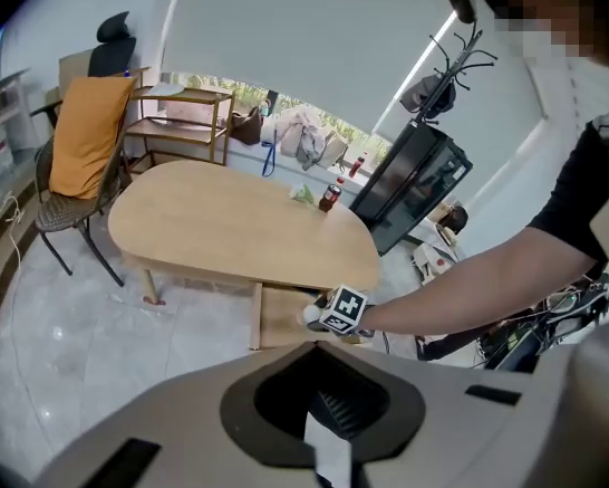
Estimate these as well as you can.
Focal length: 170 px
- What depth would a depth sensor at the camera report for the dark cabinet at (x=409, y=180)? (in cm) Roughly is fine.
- 95 centimeters
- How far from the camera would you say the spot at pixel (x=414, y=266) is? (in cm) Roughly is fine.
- 167 centimeters
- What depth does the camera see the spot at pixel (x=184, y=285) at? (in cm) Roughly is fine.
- 73 centimeters
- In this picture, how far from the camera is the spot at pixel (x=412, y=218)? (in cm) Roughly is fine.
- 117 centimeters
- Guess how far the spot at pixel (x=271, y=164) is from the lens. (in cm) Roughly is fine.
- 123 centimeters
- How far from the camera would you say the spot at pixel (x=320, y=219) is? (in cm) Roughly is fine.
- 69 centimeters
